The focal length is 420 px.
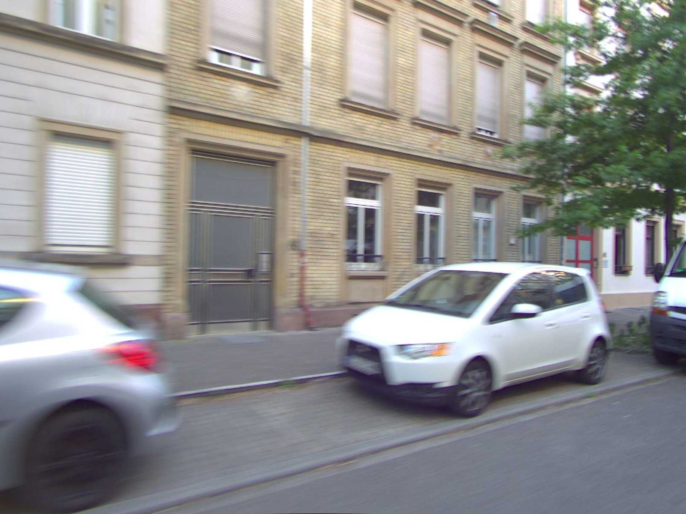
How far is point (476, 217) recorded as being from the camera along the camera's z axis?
39.8 ft

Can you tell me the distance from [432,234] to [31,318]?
1078 cm

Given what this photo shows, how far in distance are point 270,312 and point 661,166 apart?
7862 mm

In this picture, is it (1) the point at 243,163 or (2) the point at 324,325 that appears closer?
(1) the point at 243,163

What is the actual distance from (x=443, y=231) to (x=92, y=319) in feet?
31.5

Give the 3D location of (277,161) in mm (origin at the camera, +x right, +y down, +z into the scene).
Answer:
(-1335, -1847, 8460)

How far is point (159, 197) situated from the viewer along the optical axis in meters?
7.19

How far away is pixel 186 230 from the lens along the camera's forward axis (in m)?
7.68

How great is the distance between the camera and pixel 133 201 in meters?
6.97

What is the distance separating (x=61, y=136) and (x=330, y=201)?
5.01 metres

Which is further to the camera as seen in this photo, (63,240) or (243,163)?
(243,163)

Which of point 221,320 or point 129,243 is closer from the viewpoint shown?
point 129,243

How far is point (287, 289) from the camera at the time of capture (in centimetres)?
845

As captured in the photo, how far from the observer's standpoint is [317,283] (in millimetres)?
8994

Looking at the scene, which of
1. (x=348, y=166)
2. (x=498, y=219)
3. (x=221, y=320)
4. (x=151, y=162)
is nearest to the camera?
(x=151, y=162)

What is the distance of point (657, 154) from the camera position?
27.0ft

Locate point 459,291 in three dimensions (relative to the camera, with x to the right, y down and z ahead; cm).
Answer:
(175, 50, 644)

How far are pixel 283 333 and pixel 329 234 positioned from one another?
2280mm

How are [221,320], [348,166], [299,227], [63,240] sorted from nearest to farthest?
[63,240], [221,320], [299,227], [348,166]

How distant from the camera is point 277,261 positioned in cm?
847

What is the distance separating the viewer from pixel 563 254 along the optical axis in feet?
47.7

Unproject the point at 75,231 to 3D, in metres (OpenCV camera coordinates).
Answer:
(-4.35, -0.39, 6.63)

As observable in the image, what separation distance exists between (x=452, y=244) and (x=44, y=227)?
8981 millimetres
